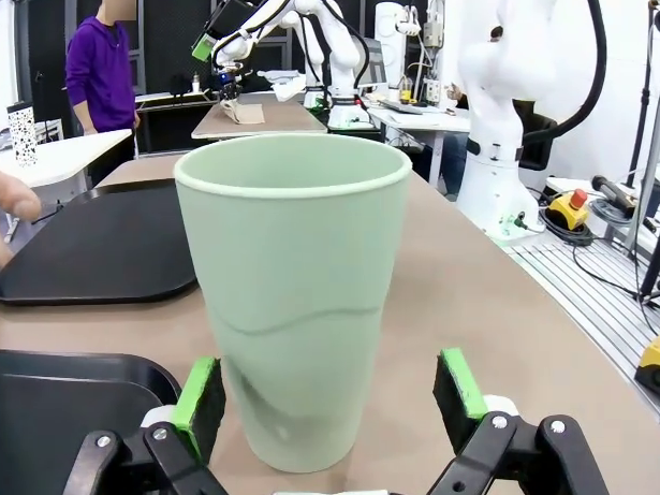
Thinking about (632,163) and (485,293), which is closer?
(485,293)

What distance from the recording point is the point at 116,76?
167.8 centimetres

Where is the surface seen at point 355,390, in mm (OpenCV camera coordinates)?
(11, 62, 162)

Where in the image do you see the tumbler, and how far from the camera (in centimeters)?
[292, 303], 11.9 centimeters

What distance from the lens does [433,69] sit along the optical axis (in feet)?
14.483

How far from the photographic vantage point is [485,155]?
70.7cm

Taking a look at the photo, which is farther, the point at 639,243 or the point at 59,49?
the point at 59,49

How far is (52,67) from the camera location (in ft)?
11.387

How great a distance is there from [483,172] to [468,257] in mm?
384

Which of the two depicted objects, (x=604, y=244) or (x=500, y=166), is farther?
(x=604, y=244)

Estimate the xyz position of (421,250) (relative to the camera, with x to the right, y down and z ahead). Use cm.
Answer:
(10.0, 0.3, 41.6)

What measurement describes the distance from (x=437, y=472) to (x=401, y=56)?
410.8 centimetres

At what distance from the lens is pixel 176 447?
84 millimetres

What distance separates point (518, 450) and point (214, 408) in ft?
0.318

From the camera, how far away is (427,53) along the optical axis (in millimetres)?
4313

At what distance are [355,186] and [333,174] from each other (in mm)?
70

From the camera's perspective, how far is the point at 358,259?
0.120 m

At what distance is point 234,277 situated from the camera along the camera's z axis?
11.5cm
